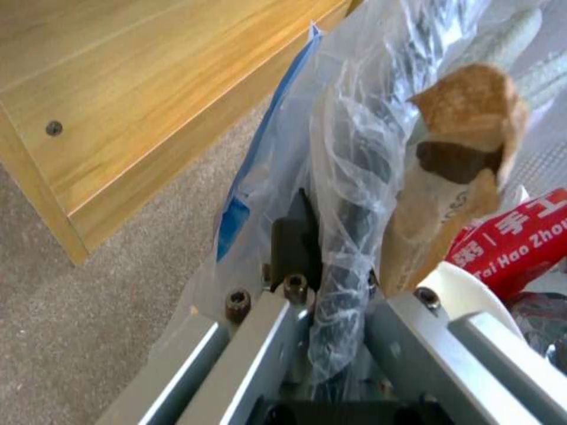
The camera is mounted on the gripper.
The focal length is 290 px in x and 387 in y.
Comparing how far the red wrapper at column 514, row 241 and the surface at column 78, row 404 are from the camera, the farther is the surface at column 78, row 404.
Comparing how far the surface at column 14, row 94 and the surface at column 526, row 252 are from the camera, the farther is the surface at column 14, row 94.
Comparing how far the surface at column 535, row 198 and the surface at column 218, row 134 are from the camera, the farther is the surface at column 218, row 134.
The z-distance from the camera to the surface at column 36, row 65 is 35.1 centimetres.
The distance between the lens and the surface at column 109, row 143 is 33.1 centimetres.
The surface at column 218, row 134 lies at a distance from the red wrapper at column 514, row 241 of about 38.5 centimetres.
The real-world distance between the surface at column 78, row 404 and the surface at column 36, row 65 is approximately 30.6 centimetres.
